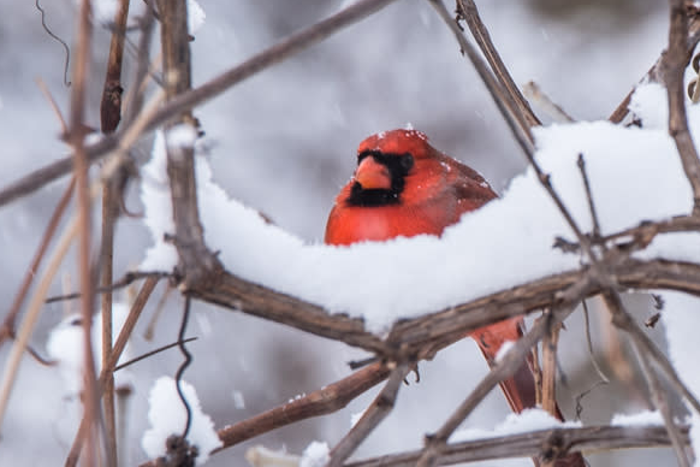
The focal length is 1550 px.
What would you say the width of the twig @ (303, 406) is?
0.011 meters
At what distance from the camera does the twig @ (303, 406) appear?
0.805 meters
